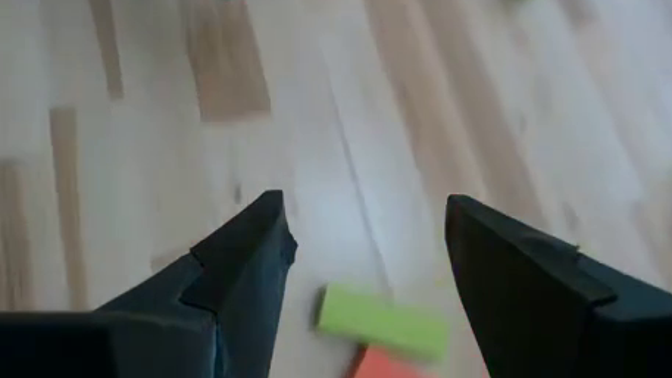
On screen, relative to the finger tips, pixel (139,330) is lower.
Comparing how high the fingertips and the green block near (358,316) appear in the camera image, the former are higher.
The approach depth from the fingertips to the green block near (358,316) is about 118 millimeters.
